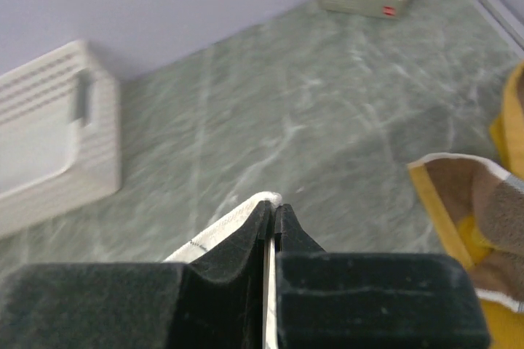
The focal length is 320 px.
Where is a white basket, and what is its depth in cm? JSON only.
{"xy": [47, 107], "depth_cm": 48.2}
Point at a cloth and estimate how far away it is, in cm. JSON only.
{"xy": [508, 211], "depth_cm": 21.9}
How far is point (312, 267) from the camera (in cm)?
3.4
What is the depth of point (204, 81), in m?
0.442
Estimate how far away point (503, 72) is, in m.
0.327
